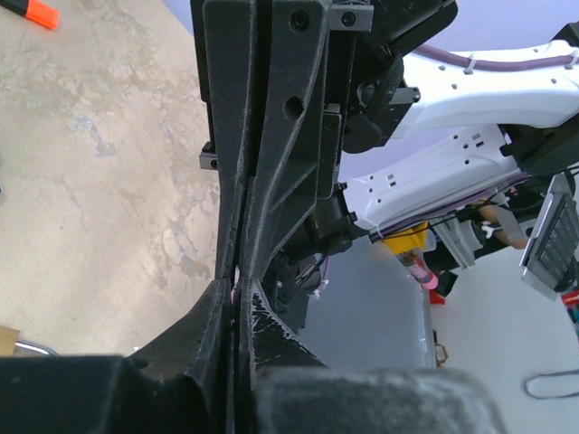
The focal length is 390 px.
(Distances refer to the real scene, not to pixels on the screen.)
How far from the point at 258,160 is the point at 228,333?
0.082 metres

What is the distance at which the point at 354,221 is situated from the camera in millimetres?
534

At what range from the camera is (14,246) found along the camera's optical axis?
1.045 feet

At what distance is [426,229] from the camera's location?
0.997m

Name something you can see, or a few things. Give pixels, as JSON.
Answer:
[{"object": "orange marker", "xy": [33, 12]}]

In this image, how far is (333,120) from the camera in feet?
0.626

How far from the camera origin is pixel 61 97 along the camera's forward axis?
1.369ft

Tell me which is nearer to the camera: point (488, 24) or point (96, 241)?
point (96, 241)

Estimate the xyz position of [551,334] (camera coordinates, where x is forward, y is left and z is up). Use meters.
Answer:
(2.505, -1.606, -0.728)

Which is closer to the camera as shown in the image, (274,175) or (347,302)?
(274,175)

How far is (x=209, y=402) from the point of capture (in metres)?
0.064

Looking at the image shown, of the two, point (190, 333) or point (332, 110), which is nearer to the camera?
point (190, 333)

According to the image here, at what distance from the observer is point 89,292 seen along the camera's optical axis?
0.356 metres

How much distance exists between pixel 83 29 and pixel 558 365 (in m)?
2.854

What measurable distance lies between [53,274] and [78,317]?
0.046 m

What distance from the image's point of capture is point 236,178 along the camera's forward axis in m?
0.157

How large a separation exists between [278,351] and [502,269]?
3337mm

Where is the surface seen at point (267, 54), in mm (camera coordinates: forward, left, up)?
(152, 9, 63)
